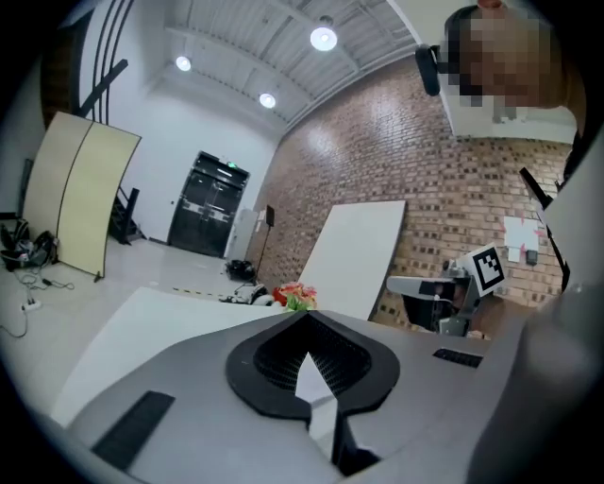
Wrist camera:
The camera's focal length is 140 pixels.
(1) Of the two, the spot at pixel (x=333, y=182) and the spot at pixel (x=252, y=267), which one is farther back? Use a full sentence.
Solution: Between the spot at pixel (x=333, y=182) and the spot at pixel (x=252, y=267), the greater distance from the camera belongs to the spot at pixel (x=252, y=267).
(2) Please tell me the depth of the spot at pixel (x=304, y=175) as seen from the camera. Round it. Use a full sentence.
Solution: From the lens, the spot at pixel (x=304, y=175) is about 2.8 m away.
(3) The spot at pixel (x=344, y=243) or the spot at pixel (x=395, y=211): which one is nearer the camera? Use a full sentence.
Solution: The spot at pixel (x=344, y=243) and the spot at pixel (x=395, y=211) differ in depth, and the closer of them is the spot at pixel (x=395, y=211).
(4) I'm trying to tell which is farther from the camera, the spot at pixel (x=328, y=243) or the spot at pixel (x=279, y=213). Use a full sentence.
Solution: Checking the spot at pixel (x=328, y=243) against the spot at pixel (x=279, y=213), the farther from the camera turns out to be the spot at pixel (x=279, y=213).
